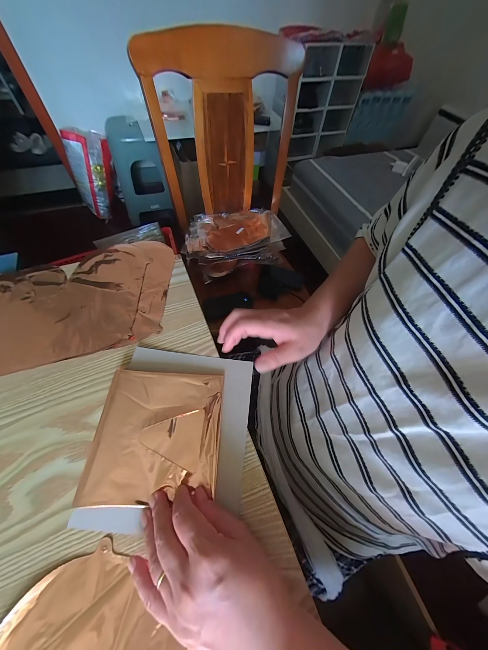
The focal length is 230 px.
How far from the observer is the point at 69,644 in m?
0.19

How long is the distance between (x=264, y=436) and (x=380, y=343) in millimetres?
279

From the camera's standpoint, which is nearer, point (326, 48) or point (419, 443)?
point (419, 443)

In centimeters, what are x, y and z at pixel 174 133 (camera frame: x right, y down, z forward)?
(-49.5, -136.9, 162.6)

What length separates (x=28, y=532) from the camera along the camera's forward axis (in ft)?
0.73

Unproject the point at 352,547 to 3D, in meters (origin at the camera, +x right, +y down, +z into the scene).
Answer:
(0.166, 0.341, 0.348)

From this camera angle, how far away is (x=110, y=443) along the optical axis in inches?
9.85

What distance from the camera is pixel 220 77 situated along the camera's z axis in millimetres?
666

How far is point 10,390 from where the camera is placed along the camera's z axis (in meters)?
0.29

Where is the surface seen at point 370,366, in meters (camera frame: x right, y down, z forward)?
(0.123, 0.040, 0.222)

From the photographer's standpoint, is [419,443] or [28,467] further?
[28,467]

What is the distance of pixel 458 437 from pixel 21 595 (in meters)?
0.39

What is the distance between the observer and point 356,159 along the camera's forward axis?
153.9cm

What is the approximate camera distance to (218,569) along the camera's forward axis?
6.56 inches

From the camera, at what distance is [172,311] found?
359 mm

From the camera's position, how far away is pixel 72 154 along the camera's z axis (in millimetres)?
1567

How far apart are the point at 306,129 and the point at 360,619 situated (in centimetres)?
280.9

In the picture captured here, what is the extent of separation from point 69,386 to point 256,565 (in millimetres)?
286

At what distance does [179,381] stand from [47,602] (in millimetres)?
213

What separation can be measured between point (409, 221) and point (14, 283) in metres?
0.56

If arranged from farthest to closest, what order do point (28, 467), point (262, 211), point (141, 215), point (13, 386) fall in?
1. point (141, 215)
2. point (262, 211)
3. point (13, 386)
4. point (28, 467)

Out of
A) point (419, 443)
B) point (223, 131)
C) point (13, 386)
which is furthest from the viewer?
point (223, 131)

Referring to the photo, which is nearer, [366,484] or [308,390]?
[366,484]
